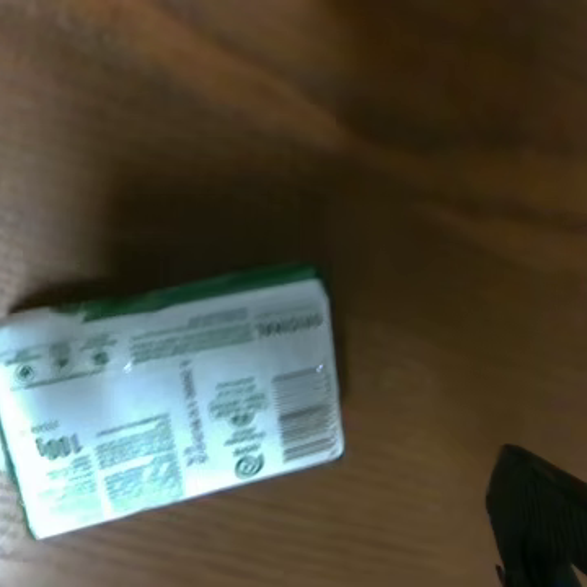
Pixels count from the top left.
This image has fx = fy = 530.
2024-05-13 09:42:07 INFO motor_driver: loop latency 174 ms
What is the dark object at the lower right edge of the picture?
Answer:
It is a black, ridged gripper finger.
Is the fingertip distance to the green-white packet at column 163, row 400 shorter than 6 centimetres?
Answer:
Yes
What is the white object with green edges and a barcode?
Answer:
It is a small product package, shown with its printed label side up.
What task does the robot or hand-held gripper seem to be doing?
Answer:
Picking up a small package
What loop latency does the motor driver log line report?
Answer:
The log line reports a loop latency of 174 ms.
